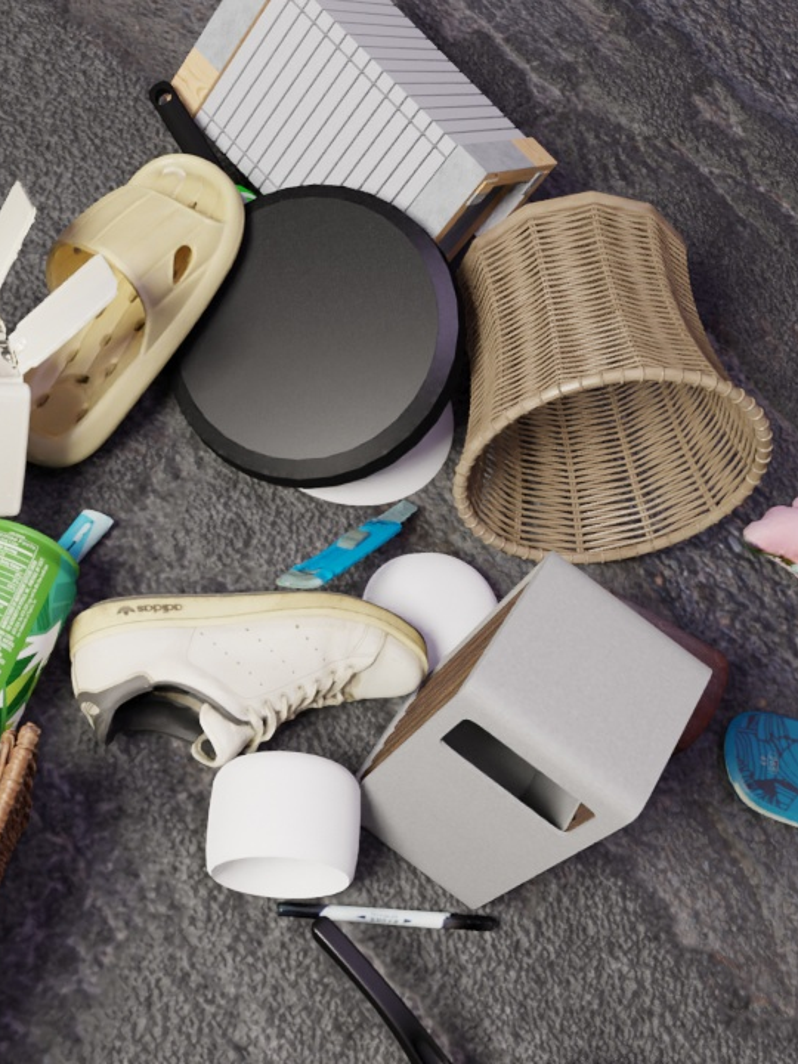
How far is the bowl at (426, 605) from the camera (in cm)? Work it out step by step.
Edges: (391, 559), (468, 637)
Physical span across the view ~ 8.0 cm
Span in the image = sqrt((468 - 391)**2 + (637 - 559)**2) = 110 px
Focal length ~ 1360 px
Distance from the camera = focal length * physical span / span in the image = 1360 * 8.0 / 110 = 98.9 cm
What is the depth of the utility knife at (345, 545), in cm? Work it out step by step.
Edges: (287, 588), (417, 504)
Physical span across the view ~ 10.9 cm
Span in the image = sqrt((417 - 287)**2 + (588 - 504)**2) = 155 px
Distance from the camera = focal length * physical span / span in the image = 1360 * 10.9 / 155 = 95.6 cm
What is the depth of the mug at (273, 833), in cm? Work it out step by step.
Edges: (207, 824), (360, 824)
Physical span across the view ~ 9.6 cm
Span in the image = 360 - 207 = 153 px
Distance from the camera = focal length * physical span / span in the image = 1360 * 9.6 / 153 = 85.3 cm
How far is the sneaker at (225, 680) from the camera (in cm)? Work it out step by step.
Edges: (71, 684), (426, 675)
Physical span across the view ~ 23.1 cm
Span in the image = sqrt((426 - 71)**2 + (684 - 675)**2) = 355 px
Distance from the camera = focal length * physical span / span in the image = 1360 * 23.1 / 355 = 88.5 cm
